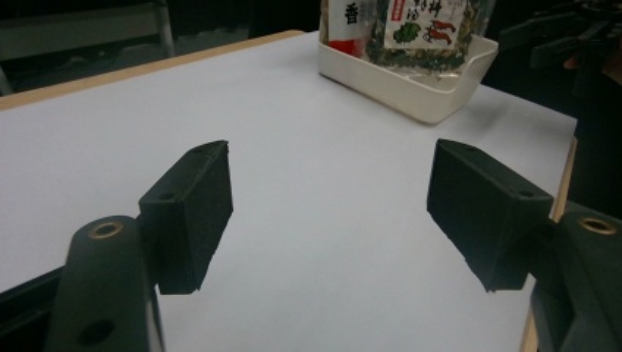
**Question:** How far apart are the tray at column 433, row 100 and the point at column 244, row 169 in real space, point to point? Answer in cm. Digits only.
**Answer:** 24.8

**Question:** How far apart are the point at column 188, row 173 and the point at column 198, row 91 in real space, point to point? Answer in cm. Digits only.
**Answer:** 37.2

**Question:** How far apart are the point at column 452, row 275 and the point at column 104, row 201 in real space, point to point? Answer in cm. Digits only.
**Answer:** 28.5

**Question:** How far apart are the point at column 360, row 154 and the point at column 63, row 24 in real space, point to point? Answer in cm. Digits only.
**Answer:** 169.7

**Question:** Please tell me the depth of the tray at column 433, row 100 as seen from the camera. Answer in cm. Digits only.
**Answer:** 39.4

